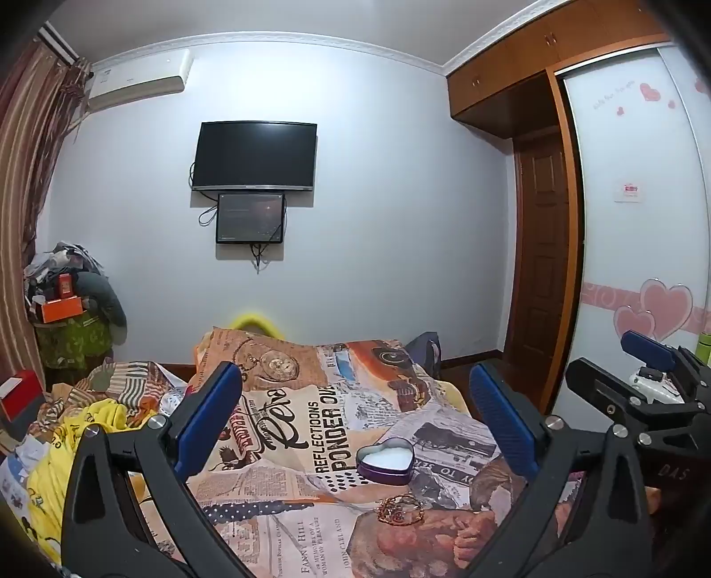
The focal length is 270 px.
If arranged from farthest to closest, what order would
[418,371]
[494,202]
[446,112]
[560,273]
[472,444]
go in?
[494,202], [446,112], [560,273], [418,371], [472,444]

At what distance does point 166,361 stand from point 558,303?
2.78 meters

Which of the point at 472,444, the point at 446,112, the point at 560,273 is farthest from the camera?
the point at 446,112

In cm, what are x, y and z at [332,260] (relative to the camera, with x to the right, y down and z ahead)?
(-15.0, -16.5, 168.0)

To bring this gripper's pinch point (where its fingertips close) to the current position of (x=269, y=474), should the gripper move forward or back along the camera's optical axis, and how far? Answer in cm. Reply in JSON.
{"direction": "forward", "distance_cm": 19.7}

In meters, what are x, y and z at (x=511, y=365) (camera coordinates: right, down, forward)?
(1.374, 0.696, 2.074)

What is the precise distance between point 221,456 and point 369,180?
1.67m

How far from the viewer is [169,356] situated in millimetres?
1427

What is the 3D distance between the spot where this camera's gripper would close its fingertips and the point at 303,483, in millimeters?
342

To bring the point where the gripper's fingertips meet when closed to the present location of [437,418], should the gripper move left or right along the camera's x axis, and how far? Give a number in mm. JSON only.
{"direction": "right", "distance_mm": 179}

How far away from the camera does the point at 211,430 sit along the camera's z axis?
0.251 ft

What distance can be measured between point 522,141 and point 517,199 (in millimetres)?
550

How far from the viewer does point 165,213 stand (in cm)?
131.1

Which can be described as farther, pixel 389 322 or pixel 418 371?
pixel 389 322

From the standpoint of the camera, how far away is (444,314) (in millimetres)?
2011

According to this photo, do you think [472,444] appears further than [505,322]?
No

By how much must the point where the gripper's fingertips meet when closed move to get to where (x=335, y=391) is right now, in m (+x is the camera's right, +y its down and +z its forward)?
(-0.052, 0.223, 0.515)

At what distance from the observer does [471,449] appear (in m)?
0.41

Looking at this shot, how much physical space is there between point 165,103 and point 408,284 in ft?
6.98

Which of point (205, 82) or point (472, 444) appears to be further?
point (205, 82)

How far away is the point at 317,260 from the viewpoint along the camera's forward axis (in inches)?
65.04

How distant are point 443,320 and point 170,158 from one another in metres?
2.23

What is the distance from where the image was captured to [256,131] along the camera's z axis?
1.35 metres

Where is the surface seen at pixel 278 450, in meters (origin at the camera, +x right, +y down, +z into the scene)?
(-0.141, 0.296, 0.418)

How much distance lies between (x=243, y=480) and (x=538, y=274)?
2.26 metres

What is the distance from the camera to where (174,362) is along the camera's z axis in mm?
1441

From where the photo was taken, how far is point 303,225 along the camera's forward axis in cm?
159.3
